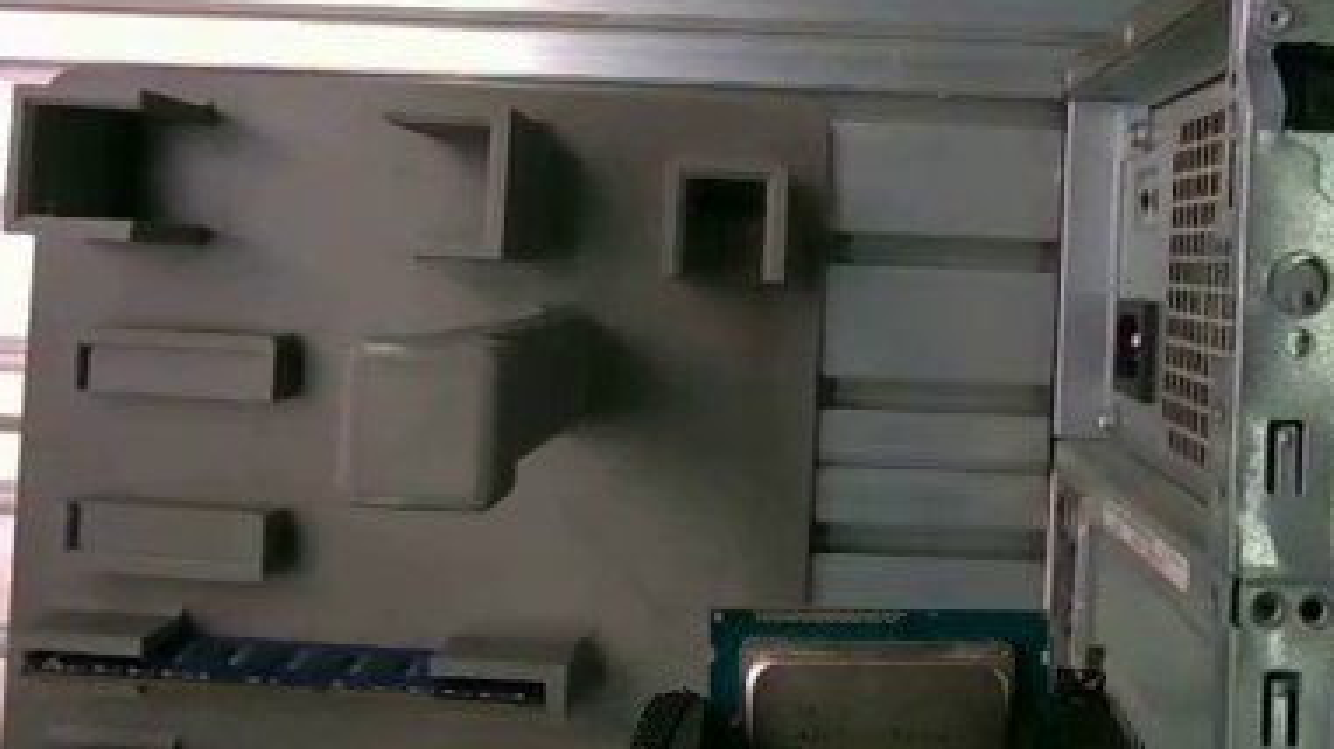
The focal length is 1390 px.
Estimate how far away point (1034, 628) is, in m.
0.15
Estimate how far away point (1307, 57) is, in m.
0.22
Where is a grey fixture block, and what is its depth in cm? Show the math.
Pixel: (218, 365)
Edges: (75, 365), (299, 365)
Apparent span = 299 - 75 = 224 px
Real span ≈ 6.1 cm
Depth = focal length * real span / apparent span = 1390 * 6.1 / 224 = 37.9 cm
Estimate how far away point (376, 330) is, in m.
0.38
